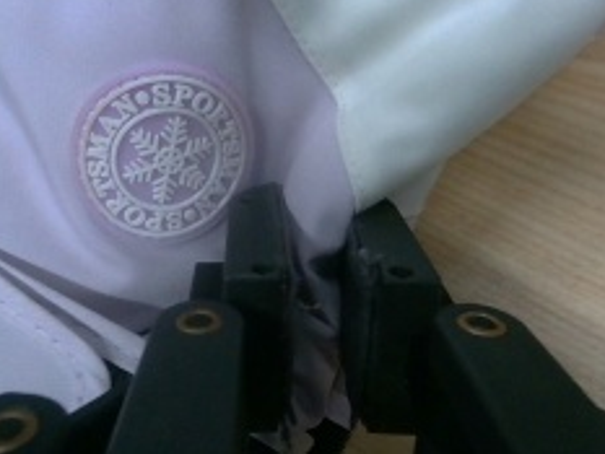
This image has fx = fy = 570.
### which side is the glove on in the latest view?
Left

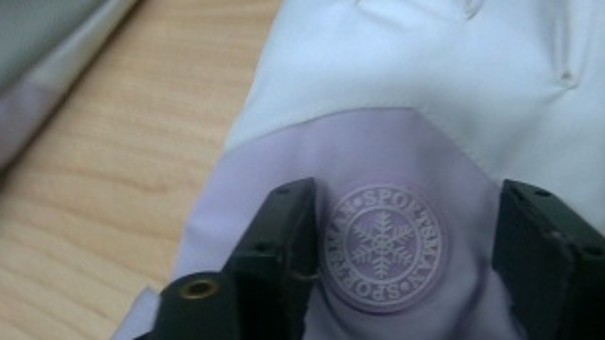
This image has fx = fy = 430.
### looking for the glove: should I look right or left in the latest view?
Right

